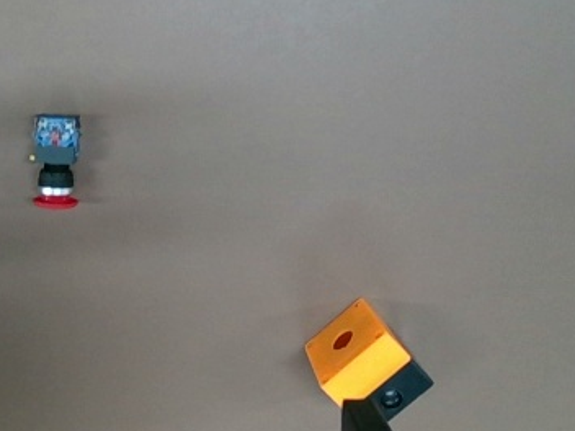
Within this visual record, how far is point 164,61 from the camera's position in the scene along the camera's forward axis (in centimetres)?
51.6

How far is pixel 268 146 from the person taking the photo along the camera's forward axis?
55.1cm

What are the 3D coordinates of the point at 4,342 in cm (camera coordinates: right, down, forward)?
(-26.1, 11.8, 56.0)

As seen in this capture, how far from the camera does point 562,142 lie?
59.4 cm

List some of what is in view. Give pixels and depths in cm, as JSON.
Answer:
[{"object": "block", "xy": [366, 356], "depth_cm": 53.8}]

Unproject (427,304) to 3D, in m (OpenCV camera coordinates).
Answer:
(0.127, 0.082, 0.617)

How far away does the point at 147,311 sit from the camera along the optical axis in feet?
1.883

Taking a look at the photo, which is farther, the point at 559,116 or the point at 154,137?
the point at 559,116

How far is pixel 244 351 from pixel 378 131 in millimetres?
237

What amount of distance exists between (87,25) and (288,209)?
235mm

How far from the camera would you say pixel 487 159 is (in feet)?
1.925

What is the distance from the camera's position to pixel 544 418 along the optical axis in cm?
67.2

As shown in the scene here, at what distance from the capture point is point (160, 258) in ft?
1.846

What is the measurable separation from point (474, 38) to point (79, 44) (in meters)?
0.334

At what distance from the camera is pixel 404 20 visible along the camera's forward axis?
541 millimetres

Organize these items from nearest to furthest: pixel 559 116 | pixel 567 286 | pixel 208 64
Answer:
1. pixel 208 64
2. pixel 559 116
3. pixel 567 286

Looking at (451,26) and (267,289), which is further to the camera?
(267,289)

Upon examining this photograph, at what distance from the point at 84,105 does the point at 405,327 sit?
1.177 ft
